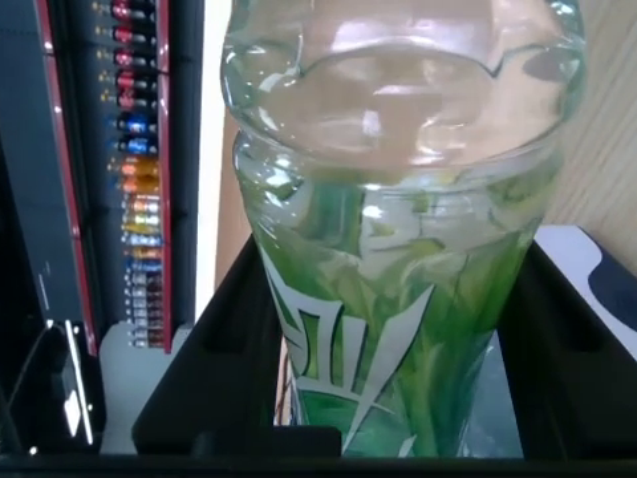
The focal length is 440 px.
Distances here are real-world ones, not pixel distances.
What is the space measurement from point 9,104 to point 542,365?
1.844m

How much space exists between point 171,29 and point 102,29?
0.210 meters

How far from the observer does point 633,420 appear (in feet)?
0.207

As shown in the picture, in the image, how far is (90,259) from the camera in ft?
6.085

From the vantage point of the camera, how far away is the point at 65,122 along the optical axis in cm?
154.8

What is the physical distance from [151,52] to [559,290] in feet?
5.362

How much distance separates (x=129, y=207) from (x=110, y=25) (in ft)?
2.113

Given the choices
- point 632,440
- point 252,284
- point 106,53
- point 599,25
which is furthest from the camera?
point 106,53

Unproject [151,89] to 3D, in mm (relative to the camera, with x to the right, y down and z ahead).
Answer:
(-563, -509, 1544)

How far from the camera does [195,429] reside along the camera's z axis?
70mm

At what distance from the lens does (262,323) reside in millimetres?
91

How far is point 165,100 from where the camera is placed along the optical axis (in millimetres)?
1544

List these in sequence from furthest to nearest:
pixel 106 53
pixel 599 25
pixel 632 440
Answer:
pixel 106 53, pixel 599 25, pixel 632 440

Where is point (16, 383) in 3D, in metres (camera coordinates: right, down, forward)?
(-1.998, 0.960, 3.094)

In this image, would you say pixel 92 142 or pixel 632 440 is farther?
pixel 92 142

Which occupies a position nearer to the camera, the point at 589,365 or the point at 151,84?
the point at 589,365

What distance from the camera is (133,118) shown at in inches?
62.60

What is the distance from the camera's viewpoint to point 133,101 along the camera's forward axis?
1558mm

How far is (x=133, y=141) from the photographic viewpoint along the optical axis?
1.629 m

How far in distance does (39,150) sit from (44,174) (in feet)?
0.299

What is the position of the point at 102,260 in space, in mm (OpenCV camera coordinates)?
(-870, 89, 1860)

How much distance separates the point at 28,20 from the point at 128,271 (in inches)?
37.24

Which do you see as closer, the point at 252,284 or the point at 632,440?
the point at 632,440
